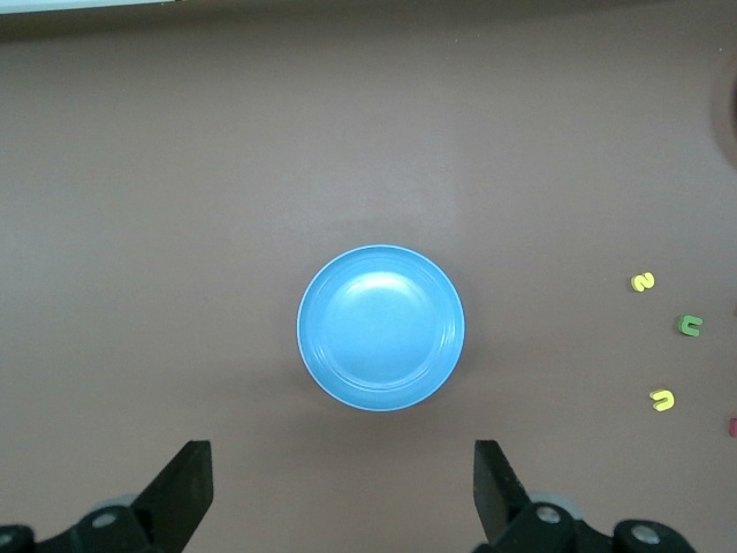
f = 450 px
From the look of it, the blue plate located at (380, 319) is 542mm from the camera.
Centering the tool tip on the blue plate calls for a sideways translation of 20mm to the right.
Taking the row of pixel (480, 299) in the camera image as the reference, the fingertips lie below it.
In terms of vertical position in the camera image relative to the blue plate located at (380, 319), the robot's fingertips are further down.
